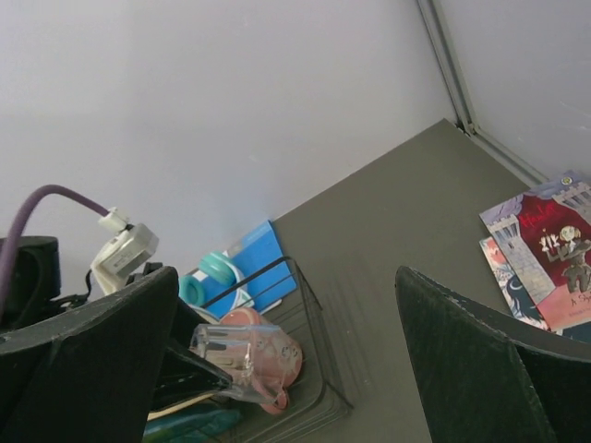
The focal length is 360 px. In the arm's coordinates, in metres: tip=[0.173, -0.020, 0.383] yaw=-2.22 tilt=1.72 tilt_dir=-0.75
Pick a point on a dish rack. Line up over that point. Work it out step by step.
Dish rack: pixel (319, 401)
Where the gripper would land: below the picture
Offset right in the picture ≈ -0.189 m
Offset up in the picture ≈ 0.133 m
Picture right, in the arm's axes = (cos(yaw), sin(yaw)) = (cos(-2.22), sin(-2.22)) = (-0.605, -0.797)
Picture up, in the arm's axes = (-sin(yaw), cos(yaw)) = (0.797, -0.605)
Move = offset right · picture right + offset up · picture up = -0.189 · (-0.605, -0.797) + 0.133 · (0.797, -0.605) = (0.220, 0.070) m
New position = tip + move = (0.173, -0.020) + (0.220, 0.070) = (0.393, 0.050) m
Distance to move = √(0.220² + 0.070²) = 0.231 m
Lined up before the move (within 0.02 m)? 0.231 ≥ 0.02, so no
